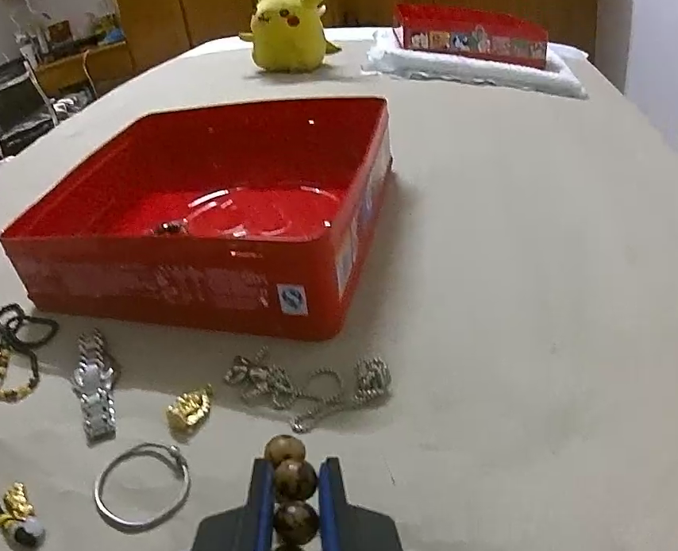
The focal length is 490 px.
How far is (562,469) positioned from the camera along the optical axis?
7.70 inches

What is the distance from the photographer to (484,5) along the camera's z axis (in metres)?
2.303

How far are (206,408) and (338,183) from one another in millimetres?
247

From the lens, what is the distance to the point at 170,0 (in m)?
2.048

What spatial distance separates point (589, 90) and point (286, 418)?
0.757 m

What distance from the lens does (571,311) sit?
27.9cm

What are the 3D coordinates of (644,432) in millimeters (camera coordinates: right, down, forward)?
(160, 72, 206)

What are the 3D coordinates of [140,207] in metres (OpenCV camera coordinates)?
(-0.184, -0.069, 0.431)

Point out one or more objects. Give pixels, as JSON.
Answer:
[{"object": "brown bead bracelet", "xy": [294, 522]}]

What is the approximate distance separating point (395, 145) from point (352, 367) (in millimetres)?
297

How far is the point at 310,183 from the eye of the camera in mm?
426

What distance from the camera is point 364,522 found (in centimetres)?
8.8

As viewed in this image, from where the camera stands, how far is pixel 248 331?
280 mm

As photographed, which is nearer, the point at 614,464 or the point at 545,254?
the point at 614,464

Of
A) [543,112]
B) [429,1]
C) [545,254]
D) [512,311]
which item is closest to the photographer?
[512,311]

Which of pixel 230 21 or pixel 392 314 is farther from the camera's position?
pixel 230 21

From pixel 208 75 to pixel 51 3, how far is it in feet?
9.297

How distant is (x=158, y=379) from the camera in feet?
0.846
